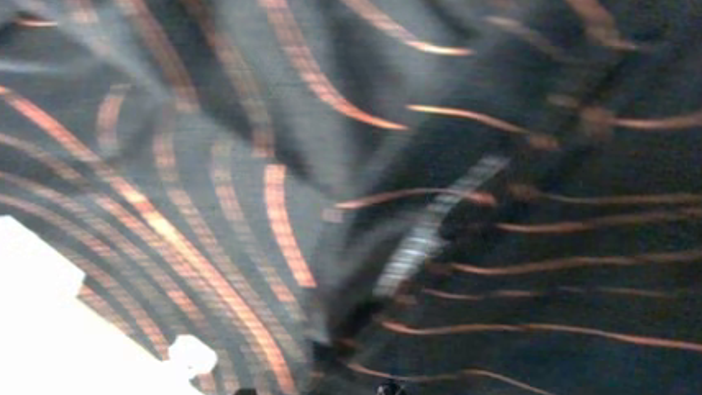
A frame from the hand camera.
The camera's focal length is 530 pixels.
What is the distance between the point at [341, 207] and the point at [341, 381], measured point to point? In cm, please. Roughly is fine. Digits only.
4
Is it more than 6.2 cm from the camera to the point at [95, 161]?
Yes.
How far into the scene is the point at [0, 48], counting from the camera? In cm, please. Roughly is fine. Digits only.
12
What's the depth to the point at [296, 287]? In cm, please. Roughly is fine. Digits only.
12
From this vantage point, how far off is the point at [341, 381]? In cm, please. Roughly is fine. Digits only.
12
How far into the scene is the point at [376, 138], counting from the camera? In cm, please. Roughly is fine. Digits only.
10
